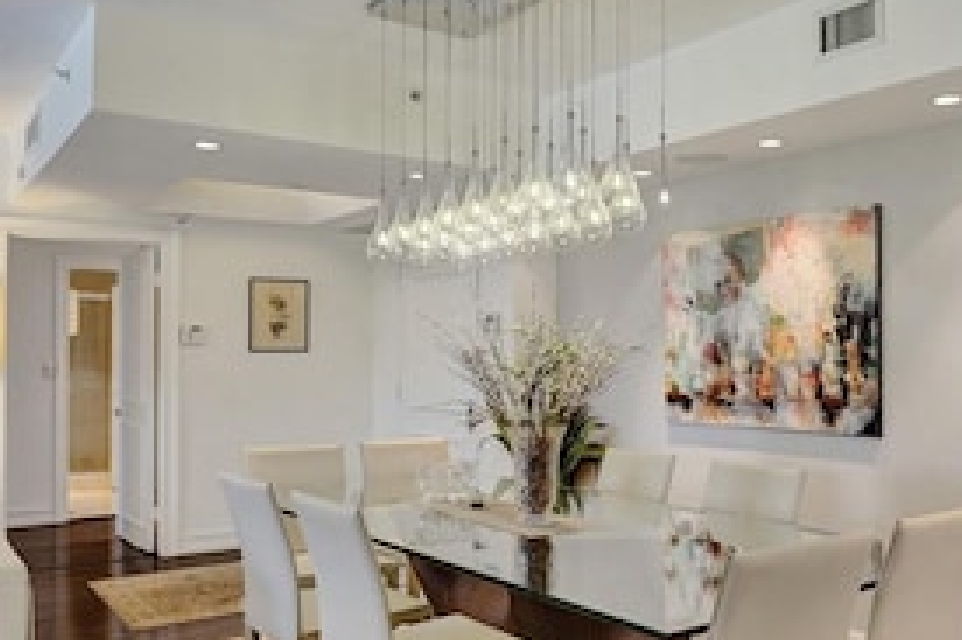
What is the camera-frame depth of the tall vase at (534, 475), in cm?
338.7
